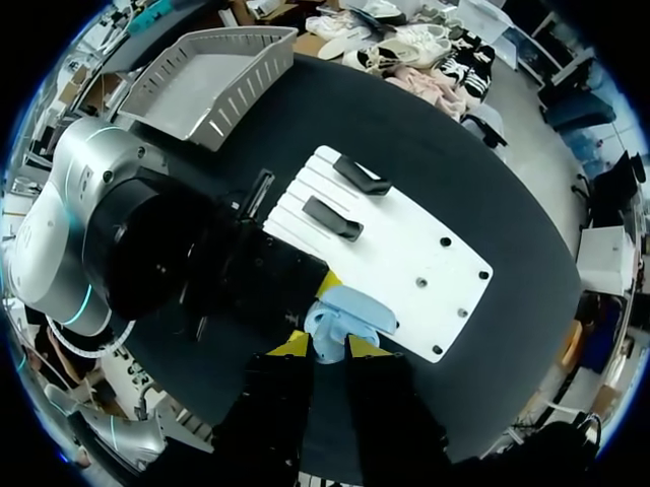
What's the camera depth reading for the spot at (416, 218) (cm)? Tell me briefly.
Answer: Looks like 24.7 centimetres.
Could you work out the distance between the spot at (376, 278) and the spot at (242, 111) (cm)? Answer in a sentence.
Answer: I'd say 31.1 centimetres.
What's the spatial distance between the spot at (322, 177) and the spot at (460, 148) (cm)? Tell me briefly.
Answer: ~21.8 centimetres
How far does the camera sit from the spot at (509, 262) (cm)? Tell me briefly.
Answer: 24.9 centimetres from the camera.
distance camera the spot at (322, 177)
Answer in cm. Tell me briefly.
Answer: Around 25.1 centimetres.
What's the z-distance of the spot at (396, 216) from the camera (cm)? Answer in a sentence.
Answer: The spot at (396, 216) sits about 24.8 centimetres away.
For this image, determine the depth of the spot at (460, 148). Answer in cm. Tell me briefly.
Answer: 25.2 centimetres from the camera.
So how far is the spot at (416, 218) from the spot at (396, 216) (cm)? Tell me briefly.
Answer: Somewhere around 2.7 centimetres.
